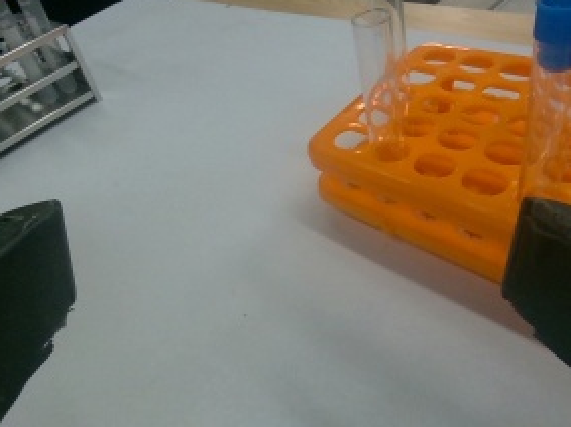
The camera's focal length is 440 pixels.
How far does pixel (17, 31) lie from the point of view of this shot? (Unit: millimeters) That's 343 millimeters.
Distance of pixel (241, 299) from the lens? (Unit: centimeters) It's about 22.5 centimeters away.
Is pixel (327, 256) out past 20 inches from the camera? No
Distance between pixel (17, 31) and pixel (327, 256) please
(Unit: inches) It's about 12.4 inches.
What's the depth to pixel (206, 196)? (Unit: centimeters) Its depth is about 28.7 centimeters.
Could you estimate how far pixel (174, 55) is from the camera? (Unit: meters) Depth: 0.457 meters.
